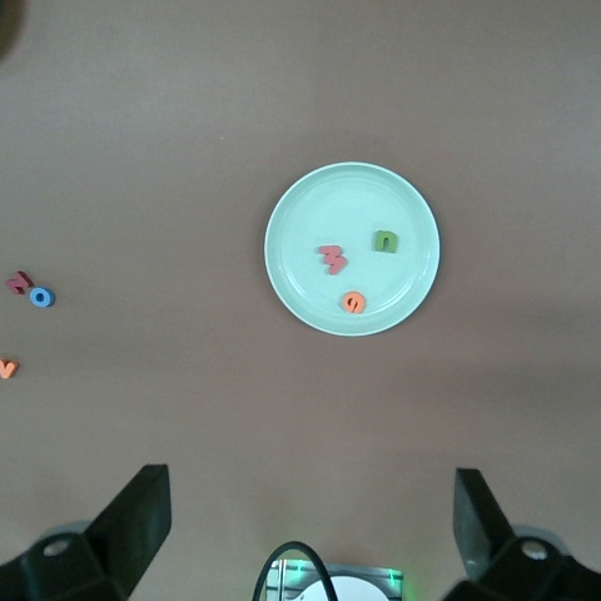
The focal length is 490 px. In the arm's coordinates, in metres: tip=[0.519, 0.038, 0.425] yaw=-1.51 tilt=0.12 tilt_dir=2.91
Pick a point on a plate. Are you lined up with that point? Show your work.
Plate: at (361, 209)
Going straight down, the gripper lands at: (348, 270)
Offset right in the image ~ 0.015 m
Offset up in the image ~ 0.071 m
Image right, in the arm's axes = (cos(yaw), sin(yaw)) = (cos(-1.51), sin(-1.51)) = (0.061, -0.998)
Image up, in the arm's axes = (-sin(yaw), cos(yaw)) = (0.998, 0.061)
Move = offset right * image right + offset up * image up = 0.015 * (0.061, -0.998) + 0.071 * (0.998, 0.061) = (0.072, -0.011) m
New position = tip + move = (0.519, 0.038) + (0.072, -0.011) = (0.591, 0.027) m
Length of the move = sqrt(0.072**2 + (-0.011)**2) = 0.073 m
Lined up (within 0.02 m)? 0.073 >= 0.02, so no
